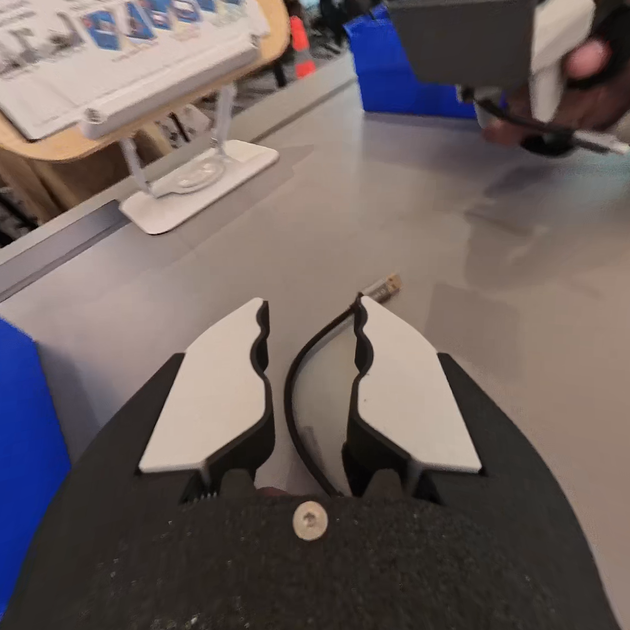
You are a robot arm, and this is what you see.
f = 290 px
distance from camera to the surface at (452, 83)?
15.4 cm
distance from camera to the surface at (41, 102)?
25.7 cm
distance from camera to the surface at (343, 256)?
27.0 cm
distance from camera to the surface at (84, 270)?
36.7 cm
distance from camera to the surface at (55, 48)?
25.8 cm
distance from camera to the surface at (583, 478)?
13.5 cm
